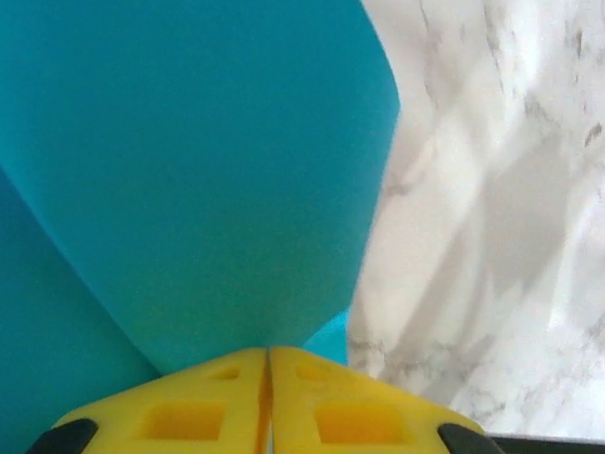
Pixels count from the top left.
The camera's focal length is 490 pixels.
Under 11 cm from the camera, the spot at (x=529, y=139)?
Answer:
no
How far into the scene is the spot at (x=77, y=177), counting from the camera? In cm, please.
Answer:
6.0 cm
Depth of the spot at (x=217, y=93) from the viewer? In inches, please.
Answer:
2.8 in
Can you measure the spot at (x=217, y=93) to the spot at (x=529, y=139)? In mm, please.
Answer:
114 mm
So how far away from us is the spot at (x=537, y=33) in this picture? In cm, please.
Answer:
14.0 cm
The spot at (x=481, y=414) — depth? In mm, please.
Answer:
178 mm
